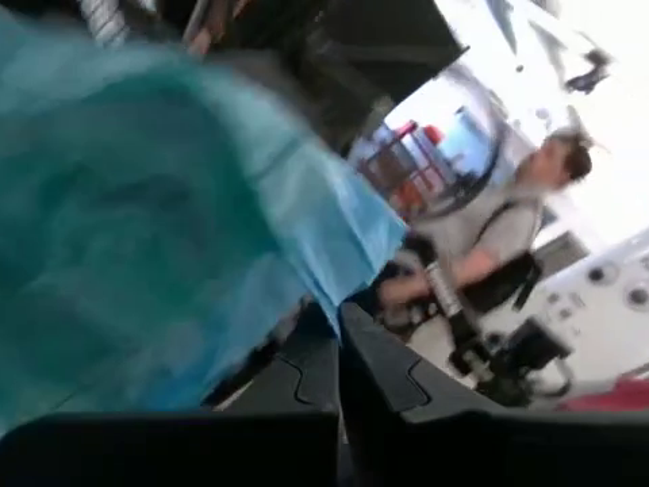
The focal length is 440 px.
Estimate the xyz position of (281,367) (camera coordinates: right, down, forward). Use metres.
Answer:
(-0.007, 0.020, 0.070)

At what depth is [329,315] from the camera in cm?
9.4

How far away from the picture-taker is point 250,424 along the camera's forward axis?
0.03m

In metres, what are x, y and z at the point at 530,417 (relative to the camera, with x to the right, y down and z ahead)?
(0.017, 0.014, 0.036)

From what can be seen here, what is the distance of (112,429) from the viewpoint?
3.3 centimetres

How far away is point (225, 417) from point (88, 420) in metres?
0.01

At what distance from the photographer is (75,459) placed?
34mm

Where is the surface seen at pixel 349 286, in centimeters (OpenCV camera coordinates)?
(0.6, 1.1, 11.1)

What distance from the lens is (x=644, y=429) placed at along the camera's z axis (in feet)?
0.12

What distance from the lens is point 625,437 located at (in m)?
0.04

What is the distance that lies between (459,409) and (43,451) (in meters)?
0.05

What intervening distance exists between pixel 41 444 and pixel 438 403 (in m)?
0.05

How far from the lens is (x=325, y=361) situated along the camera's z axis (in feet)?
0.24

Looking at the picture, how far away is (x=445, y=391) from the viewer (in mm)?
63

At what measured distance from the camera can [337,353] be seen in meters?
0.08
